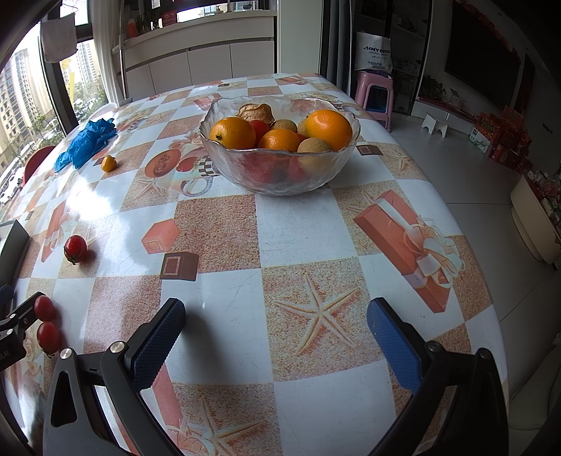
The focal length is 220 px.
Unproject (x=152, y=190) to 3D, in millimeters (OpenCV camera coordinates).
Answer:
(-112, -45, 171)

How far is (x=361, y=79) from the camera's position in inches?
42.89

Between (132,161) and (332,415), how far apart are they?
0.977ft

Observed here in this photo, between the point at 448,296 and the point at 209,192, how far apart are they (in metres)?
0.196

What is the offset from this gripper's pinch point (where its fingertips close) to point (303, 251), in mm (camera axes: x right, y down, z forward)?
(17, -29, 5)

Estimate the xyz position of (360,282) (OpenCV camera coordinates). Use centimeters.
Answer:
(5.1, 2.5, 12.0)

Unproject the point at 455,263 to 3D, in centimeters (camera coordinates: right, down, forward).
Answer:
(13.4, 1.7, 11.8)

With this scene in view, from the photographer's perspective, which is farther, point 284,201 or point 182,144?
point 182,144

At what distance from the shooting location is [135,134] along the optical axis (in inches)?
10.16

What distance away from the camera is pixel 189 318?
0.109m

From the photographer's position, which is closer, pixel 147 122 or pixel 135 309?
pixel 135 309

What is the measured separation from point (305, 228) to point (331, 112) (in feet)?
0.298

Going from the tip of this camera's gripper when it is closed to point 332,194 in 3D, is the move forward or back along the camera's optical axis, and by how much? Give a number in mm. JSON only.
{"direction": "forward", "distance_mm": 34}

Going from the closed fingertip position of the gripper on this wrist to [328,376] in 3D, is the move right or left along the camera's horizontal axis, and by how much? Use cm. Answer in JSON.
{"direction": "right", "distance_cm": 2.6}

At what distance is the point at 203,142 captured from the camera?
13.4cm

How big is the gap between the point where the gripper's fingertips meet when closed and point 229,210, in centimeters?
7.2

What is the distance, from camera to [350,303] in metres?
0.113

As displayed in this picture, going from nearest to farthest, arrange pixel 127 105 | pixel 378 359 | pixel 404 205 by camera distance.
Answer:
1. pixel 378 359
2. pixel 404 205
3. pixel 127 105

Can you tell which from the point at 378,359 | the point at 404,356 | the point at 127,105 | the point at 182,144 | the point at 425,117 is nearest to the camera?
the point at 404,356

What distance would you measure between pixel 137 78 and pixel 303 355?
1.745 m

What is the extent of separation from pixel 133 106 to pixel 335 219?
1.771 ft

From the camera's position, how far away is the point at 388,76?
41.66 inches

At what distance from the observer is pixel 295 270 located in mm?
126

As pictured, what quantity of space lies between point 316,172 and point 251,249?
6.4cm

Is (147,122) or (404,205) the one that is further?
(147,122)

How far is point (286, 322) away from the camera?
4.27 inches

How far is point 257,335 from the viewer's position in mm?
105
